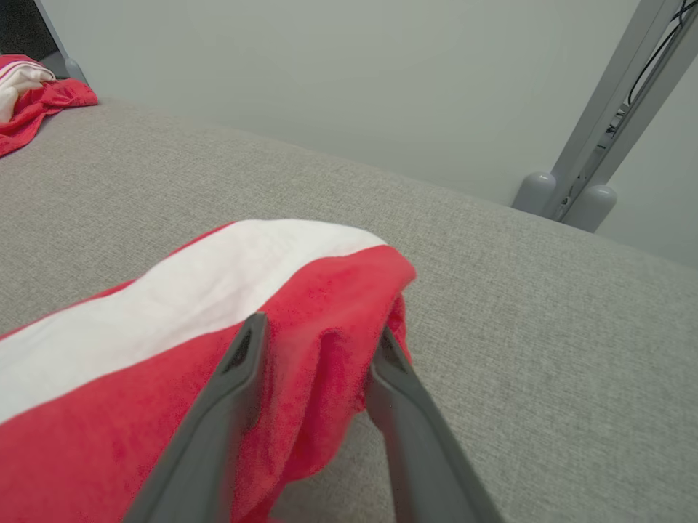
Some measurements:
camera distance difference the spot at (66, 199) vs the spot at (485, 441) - 3.2 inches
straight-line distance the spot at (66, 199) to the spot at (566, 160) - 20.7 inches
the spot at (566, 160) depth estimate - 18.3 inches
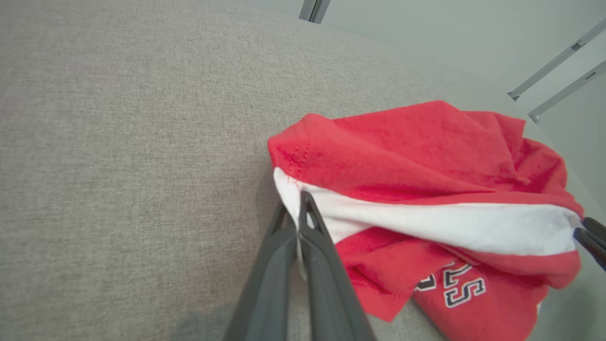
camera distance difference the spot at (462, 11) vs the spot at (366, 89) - 15.2 inches
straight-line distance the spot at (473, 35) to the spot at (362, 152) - 34.4 inches
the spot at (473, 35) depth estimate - 28.0 inches
